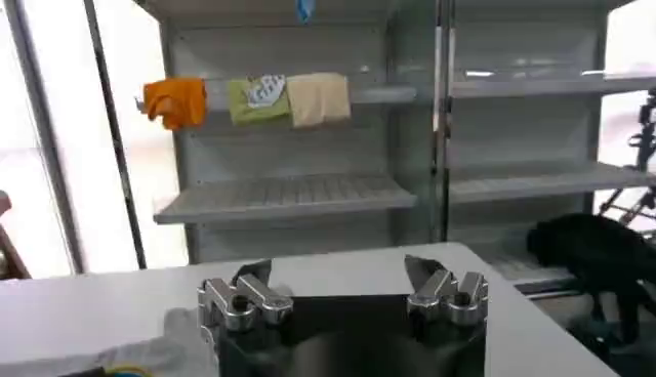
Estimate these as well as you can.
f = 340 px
<question>Tell me if the fabric near column 174, row 95 would slide into a 9 centimetres opening without touching the sides. Write 1 for yes and 0 for no.</question>
<answer>0</answer>
<question>What is the depth value of the fabric near column 174, row 95? I need it in cm.</question>
<answer>approx. 103.8 centimetres</answer>
<question>From this vantage point, how far off is the grey cloth near column 174, row 354? I need it in cm.</question>
<answer>approx. 39.8 centimetres</answer>
<question>Report the point-to-point distance between the fabric near column 174, row 95 and the grey cloth near column 174, row 354. I need it in cm.</question>
<answer>approx. 86.1 centimetres</answer>
